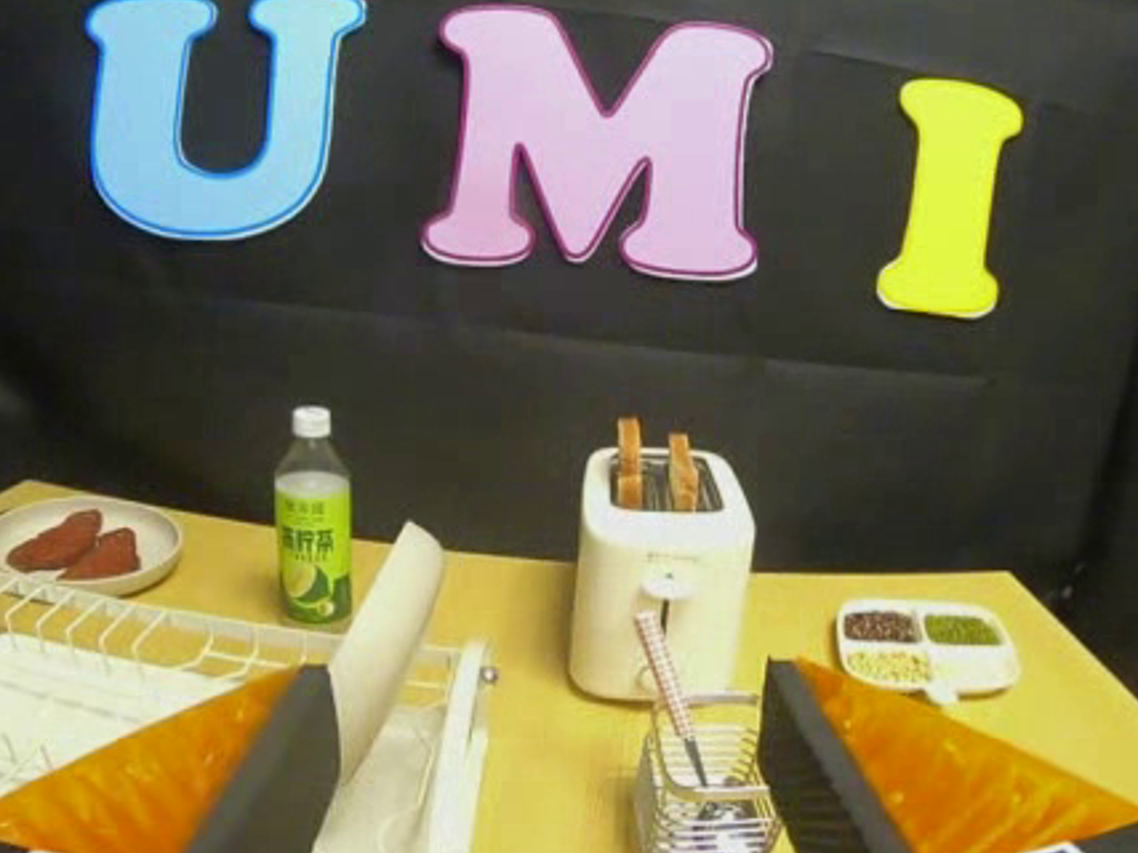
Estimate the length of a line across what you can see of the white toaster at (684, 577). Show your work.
Physical size ≈ 11.6 cm
Opposite edges: (578, 569), (748, 583)
Size in the image = sqrt((748 - 578)^2 + (583 - 569)^2) = 171 px
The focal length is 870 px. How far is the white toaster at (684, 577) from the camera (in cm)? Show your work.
Distance from the camera = focal length * physical size / size in the image = 870 * 11.6 / 171 = 59.0 cm
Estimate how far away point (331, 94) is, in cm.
85.6
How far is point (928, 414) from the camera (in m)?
0.942
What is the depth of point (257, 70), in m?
0.846
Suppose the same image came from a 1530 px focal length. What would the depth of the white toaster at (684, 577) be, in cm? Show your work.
Distance from the camera = focal length * physical size / size in the image = 1530 * 11.6 / 171 = 103.8 cm
